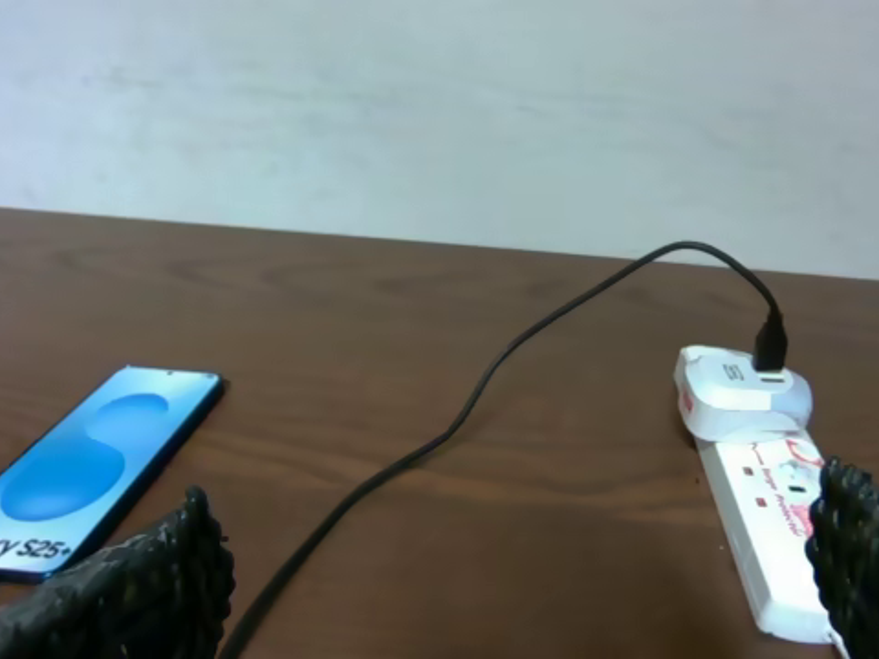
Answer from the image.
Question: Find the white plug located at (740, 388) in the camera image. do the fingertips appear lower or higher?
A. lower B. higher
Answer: A

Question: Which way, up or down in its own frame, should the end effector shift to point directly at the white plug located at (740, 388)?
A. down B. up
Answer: A

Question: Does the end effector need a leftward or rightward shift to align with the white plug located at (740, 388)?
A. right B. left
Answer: A

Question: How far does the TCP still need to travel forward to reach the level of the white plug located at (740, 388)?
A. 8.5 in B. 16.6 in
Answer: A

